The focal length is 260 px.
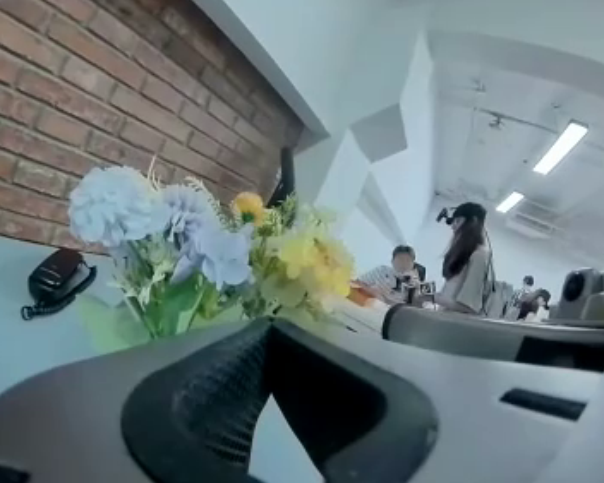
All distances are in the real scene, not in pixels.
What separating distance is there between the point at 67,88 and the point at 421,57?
130.9cm

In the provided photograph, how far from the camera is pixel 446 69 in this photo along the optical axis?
2.19 m

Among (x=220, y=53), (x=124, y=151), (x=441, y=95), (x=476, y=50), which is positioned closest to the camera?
(x=124, y=151)

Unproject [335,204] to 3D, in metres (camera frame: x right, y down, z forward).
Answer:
(0.148, -0.159, 1.126)

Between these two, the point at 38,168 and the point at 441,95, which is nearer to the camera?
the point at 38,168

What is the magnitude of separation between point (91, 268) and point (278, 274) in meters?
0.47

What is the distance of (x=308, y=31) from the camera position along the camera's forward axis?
2.056ft

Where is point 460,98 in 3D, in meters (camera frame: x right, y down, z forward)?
(1.915, -1.582, 2.540)

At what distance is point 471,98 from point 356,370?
11.421 feet

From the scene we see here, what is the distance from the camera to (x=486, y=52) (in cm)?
90.8

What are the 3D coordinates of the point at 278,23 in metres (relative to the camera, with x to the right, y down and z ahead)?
(-0.046, -0.567, 0.527)

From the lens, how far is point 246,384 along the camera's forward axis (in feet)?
0.30

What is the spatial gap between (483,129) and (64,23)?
402.9cm

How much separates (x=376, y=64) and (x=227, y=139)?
70.2 cm

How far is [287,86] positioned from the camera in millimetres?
699

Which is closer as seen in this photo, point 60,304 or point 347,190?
point 60,304

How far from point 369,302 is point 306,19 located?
1.45 metres

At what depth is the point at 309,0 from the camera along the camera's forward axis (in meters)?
0.57

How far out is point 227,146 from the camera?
74.7 centimetres

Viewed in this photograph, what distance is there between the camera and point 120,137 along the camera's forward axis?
473 mm

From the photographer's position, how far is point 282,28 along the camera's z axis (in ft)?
1.79

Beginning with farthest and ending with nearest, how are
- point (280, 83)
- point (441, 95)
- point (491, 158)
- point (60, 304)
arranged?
point (491, 158) > point (441, 95) > point (280, 83) > point (60, 304)

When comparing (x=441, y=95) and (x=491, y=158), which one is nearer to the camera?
(x=441, y=95)
